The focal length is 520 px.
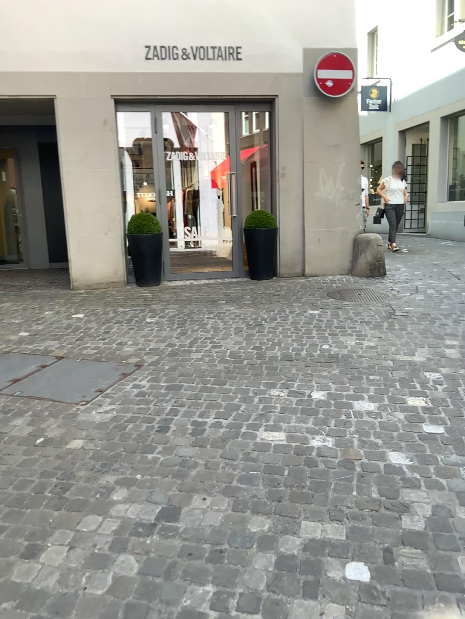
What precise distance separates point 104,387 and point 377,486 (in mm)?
1917

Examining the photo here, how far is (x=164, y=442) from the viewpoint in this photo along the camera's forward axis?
2.67 m

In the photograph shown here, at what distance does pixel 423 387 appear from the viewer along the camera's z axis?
10.6 feet

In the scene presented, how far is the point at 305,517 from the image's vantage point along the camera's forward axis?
2.05 metres

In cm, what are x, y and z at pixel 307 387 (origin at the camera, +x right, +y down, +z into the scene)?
(47, 51, 330)

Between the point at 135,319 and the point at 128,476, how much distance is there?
265 cm

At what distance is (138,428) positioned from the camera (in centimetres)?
284

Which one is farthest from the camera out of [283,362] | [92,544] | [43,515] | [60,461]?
[283,362]

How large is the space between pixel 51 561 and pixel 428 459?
168 centimetres

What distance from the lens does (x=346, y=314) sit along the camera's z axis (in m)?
4.89

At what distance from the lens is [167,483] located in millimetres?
2311

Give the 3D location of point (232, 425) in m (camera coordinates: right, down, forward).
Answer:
(-0.01, 0.65, 2.83)

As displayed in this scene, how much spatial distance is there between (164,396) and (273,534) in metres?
1.44

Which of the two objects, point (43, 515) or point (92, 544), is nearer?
point (92, 544)

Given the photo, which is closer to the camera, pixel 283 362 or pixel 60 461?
pixel 60 461

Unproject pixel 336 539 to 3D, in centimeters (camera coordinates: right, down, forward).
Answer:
(38, 86, 192)

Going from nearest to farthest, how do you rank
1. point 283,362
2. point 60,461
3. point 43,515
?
point 43,515
point 60,461
point 283,362

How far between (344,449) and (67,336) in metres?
2.82

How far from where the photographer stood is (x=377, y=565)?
1790 millimetres

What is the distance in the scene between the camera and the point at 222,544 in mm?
1914

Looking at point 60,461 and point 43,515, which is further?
point 60,461

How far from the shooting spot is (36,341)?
4.39m

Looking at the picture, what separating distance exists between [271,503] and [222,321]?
106 inches
